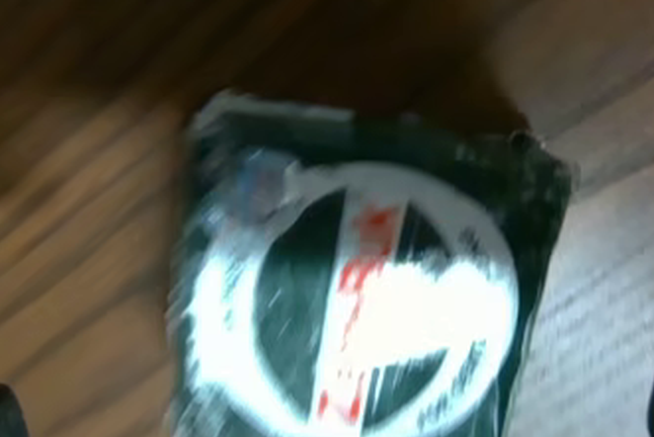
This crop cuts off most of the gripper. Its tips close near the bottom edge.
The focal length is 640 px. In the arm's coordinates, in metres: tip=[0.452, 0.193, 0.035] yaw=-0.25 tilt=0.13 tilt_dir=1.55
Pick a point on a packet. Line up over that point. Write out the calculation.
Packet: pixel (370, 238)
Going straight down, the gripper lands at: (324, 366)
Offset right in the picture: about 0.006 m
Offset up in the picture: about 0.024 m
Picture right, in the arm's axes = (cos(yaw), sin(yaw)) = (cos(-0.25), sin(-0.25)) = (0.969, -0.247)
Picture up, in the arm's axes = (-sin(yaw), cos(yaw)) = (0.247, 0.969)
Move = offset right * picture right + offset up * picture up = 0.006 * (0.969, -0.247) + 0.024 * (0.247, 0.969) = (0.012, 0.022) m
Goal = tip + move = (0.452, 0.193) + (0.012, 0.022) = (0.464, 0.215) m
Distance to move = sqrt(0.012^2 + 0.022^2) = 0.025 m
Lined up before moving (within 0.02 m)? 0.025 >= 0.02, so no
